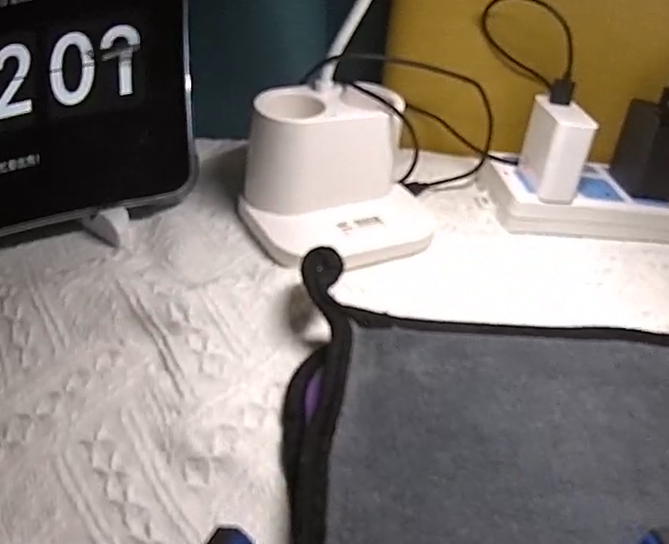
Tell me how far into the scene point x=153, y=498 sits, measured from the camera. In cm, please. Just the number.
19.8

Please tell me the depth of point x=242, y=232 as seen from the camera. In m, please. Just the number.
0.346

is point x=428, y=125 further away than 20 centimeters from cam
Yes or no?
yes

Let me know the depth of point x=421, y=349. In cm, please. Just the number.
26.4

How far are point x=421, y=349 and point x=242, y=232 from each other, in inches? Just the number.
5.5

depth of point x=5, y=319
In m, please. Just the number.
0.271

